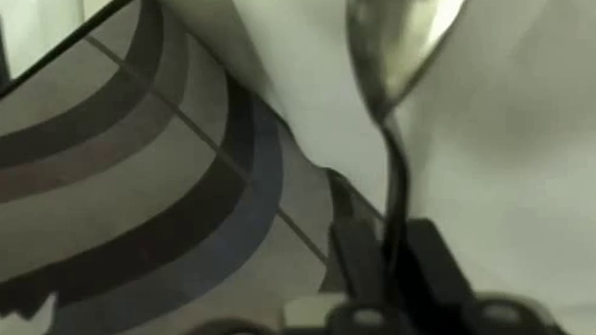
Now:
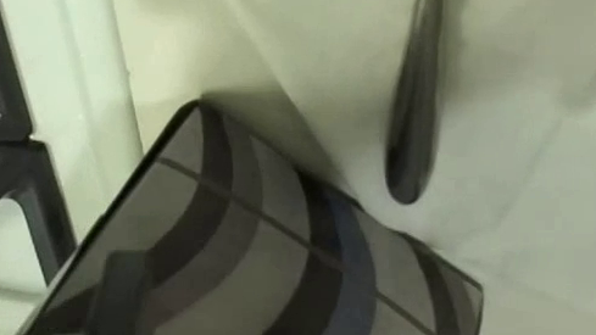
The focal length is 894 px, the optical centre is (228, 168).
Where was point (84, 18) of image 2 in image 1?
out of view
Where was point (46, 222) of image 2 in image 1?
out of view
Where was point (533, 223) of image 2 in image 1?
[449, 170]
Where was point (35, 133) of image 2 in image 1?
out of view
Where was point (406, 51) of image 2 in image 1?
out of view
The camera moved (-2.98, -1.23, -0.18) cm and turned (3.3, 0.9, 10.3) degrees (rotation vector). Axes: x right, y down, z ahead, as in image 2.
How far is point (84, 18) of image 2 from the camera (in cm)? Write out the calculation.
Same point in image 1: out of view, so can't triangulate
Depth ≈ 28.9 cm
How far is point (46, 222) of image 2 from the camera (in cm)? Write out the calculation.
Same point in image 1: out of view, so can't triangulate
Depth ≈ 35.1 cm
